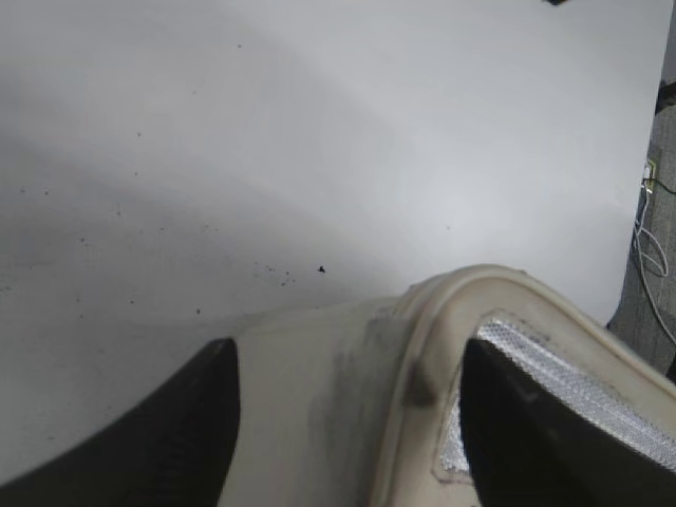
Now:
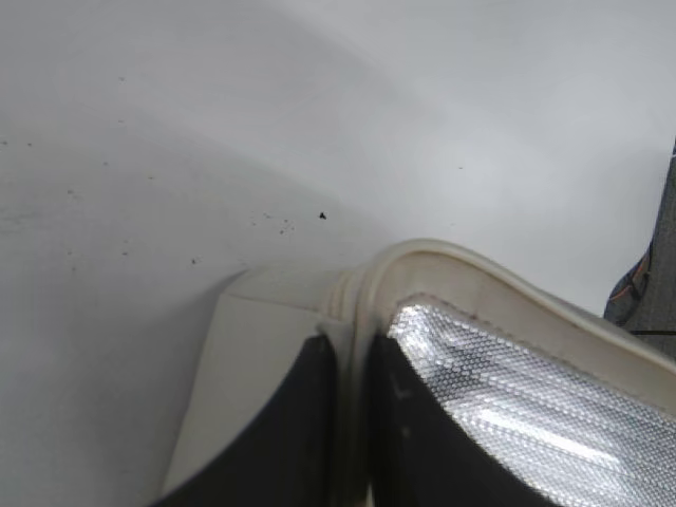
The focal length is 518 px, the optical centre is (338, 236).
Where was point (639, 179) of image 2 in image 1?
[607, 242]
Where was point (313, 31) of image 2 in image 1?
[315, 98]
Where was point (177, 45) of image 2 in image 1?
[192, 106]
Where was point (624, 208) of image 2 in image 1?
[595, 269]
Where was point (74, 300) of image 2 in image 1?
[78, 348]
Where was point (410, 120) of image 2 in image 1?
[402, 182]
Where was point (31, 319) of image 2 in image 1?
[33, 367]
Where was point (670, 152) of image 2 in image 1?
[633, 218]
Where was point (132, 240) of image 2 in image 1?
[139, 289]
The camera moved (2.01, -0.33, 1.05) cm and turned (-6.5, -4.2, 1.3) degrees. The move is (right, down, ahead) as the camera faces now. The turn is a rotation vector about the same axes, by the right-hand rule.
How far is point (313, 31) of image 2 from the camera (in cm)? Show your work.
Same point in image 1: (315, 98)
Lens distortion: small
With the camera's turn undone = (315, 98) rotated by (6.5, 4.2, -1.3) degrees = (349, 33)
Disparity in x = 349 − 313 = 36 px
Pixels from centre = 349 − 338 = 11 px
Depth = (focal length × move right − pixels from centre × move ahead) ÷ disparity = (518 × 2.01 − 11 × 1.05) ÷ 36 = (1041.18 − 11.55) ÷ 36 = 1029.63 ÷ 36 = 28.6 cm
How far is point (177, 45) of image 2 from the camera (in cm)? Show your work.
Same point in image 1: (192, 106)
Lens distortion: small
With the camera's turn undone = (192, 106) rotated by (6.5, 4.2, -1.3) degrees = (224, 47)
Disparity in x = 224 − 177 = 47 px
Pixels from centre = 224 − 338 = -114 px
Depth = (focal length × move right − pixels from centre × move ahead) ÷ disparity = (518 × 2.01 − (-114) × 1.05) ÷ 47 = (1041.18 − (-119.7)) ÷ 47 = 1160.88 ÷ 47 = 24.7 cm
